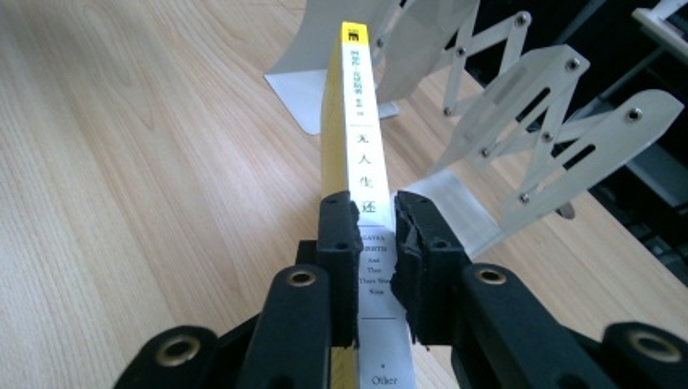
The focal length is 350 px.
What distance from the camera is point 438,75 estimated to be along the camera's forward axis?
20.04 inches

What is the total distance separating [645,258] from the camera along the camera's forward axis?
1.447ft

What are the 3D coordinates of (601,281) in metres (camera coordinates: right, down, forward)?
(0.279, 0.093, 0.377)

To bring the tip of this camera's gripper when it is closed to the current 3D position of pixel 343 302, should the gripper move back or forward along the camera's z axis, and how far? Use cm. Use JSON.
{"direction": "back", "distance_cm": 3.4}

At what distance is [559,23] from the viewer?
1.676m

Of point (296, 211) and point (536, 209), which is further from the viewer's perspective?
point (536, 209)

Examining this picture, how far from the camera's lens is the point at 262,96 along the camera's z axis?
0.333m

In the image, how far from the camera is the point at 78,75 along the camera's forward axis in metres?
0.266

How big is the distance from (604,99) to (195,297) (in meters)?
1.964

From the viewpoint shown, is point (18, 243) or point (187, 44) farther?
point (187, 44)

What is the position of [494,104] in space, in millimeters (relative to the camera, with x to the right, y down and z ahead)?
(128, -77, 295)

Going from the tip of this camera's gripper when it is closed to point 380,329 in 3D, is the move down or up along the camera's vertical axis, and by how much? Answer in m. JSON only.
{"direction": "down", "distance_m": 0.025}

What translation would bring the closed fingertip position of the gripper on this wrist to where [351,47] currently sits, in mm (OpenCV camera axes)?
(-4, -89, 79)

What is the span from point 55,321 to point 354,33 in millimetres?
219

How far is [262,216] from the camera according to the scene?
10.17 inches

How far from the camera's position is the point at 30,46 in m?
0.264

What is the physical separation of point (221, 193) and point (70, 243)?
0.304 feet

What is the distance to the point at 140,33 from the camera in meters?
0.319

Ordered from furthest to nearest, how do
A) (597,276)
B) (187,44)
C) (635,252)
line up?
1. (635,252)
2. (597,276)
3. (187,44)

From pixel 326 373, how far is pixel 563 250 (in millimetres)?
412

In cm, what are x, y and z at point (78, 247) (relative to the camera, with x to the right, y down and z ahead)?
(-15.0, 2.9, 19.9)

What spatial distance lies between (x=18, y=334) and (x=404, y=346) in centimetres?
19.2

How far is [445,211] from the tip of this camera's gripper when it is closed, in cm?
24.5

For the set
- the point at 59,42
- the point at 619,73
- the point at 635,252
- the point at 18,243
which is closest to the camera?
the point at 18,243

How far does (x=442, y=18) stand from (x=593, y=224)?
324 millimetres

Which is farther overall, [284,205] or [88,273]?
[284,205]

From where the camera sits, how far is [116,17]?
0.318 meters
